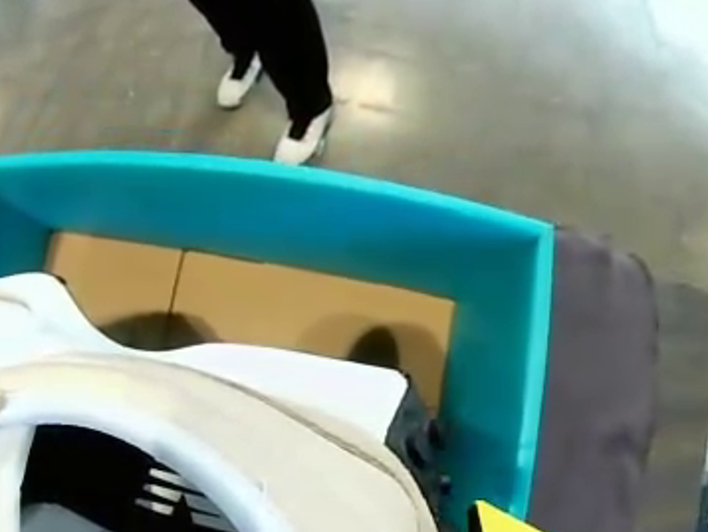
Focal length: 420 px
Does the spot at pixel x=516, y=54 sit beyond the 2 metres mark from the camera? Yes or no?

no

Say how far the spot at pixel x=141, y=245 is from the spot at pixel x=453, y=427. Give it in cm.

27.1 centimetres

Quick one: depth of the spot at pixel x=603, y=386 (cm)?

30.0 centimetres

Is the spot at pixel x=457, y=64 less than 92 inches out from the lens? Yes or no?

yes

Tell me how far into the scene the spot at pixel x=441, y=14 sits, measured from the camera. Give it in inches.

57.1 inches

